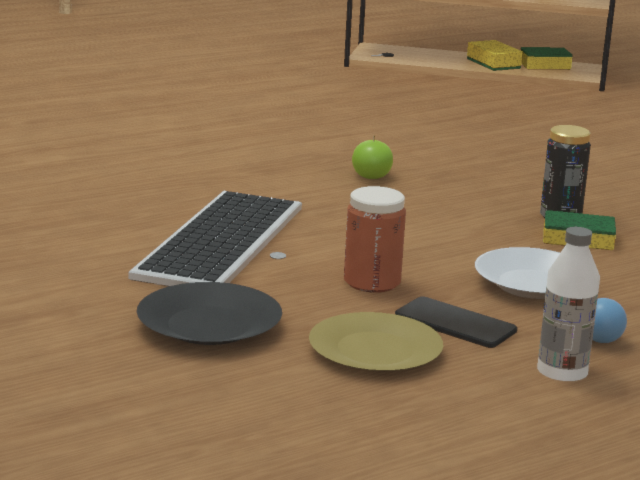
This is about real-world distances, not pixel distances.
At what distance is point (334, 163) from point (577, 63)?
905 millimetres

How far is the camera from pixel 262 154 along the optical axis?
2.442 metres

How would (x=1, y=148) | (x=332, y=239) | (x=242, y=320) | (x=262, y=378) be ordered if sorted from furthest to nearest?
(x=1, y=148) > (x=332, y=239) > (x=242, y=320) > (x=262, y=378)

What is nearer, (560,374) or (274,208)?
(560,374)

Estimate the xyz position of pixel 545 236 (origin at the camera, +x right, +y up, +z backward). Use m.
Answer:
(0.335, 0.005, -2.096)

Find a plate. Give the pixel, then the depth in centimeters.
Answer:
(518,270), 198.8 centimeters

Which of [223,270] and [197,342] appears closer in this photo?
[197,342]

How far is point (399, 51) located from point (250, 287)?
4.564 ft

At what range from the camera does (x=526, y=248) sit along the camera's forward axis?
6.612ft

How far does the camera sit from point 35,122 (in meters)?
2.557

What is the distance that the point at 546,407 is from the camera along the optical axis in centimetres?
161.5

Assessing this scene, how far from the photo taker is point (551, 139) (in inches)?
85.12

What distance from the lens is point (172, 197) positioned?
7.274 ft

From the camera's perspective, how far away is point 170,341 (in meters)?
1.732

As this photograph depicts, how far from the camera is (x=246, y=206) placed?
7.035 feet

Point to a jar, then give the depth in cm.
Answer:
(566, 169), 214.8 cm

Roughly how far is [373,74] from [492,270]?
1.101 metres

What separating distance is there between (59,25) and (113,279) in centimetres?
151.7

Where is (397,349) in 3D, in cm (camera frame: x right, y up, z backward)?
(9.5, -13.4, -173.0)
